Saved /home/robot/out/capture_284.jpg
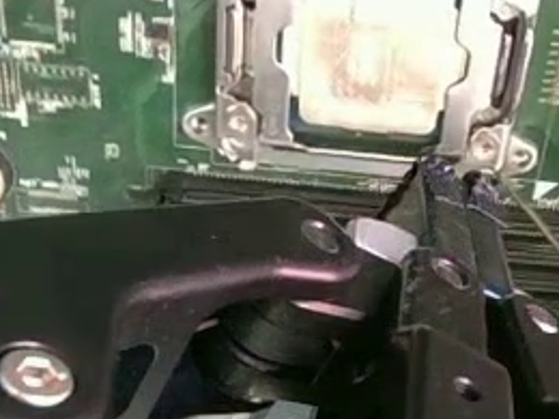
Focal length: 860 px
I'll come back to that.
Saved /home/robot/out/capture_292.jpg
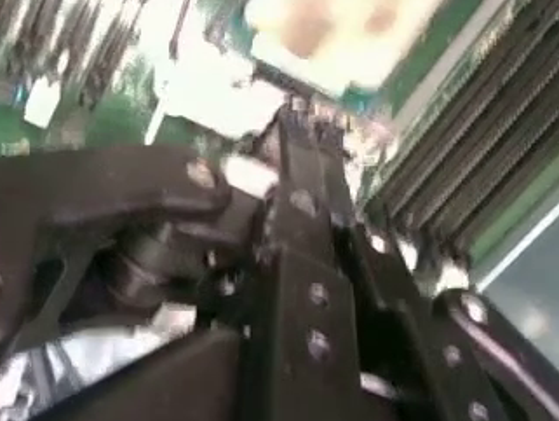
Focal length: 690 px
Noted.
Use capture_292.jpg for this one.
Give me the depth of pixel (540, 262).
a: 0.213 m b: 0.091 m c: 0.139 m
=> a: 0.213 m
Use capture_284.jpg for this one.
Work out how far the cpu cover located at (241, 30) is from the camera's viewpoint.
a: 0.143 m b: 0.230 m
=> b: 0.230 m
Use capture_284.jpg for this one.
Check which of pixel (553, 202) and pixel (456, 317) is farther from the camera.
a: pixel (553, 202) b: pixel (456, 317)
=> a: pixel (553, 202)
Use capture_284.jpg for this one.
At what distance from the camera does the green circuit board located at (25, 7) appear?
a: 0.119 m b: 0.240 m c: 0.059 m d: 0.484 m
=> b: 0.240 m
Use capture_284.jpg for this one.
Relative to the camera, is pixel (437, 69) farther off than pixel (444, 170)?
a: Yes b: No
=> a: Yes
